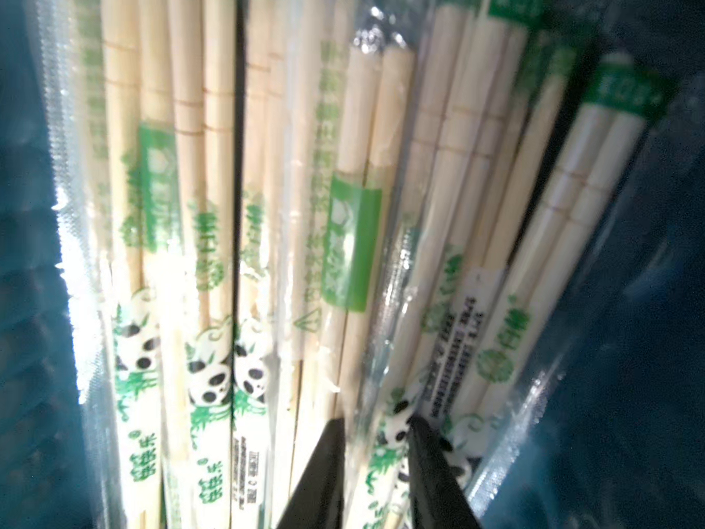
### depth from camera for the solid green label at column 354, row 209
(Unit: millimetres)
77 millimetres

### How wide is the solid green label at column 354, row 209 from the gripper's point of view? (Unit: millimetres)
12 millimetres

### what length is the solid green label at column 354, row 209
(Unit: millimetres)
27 millimetres

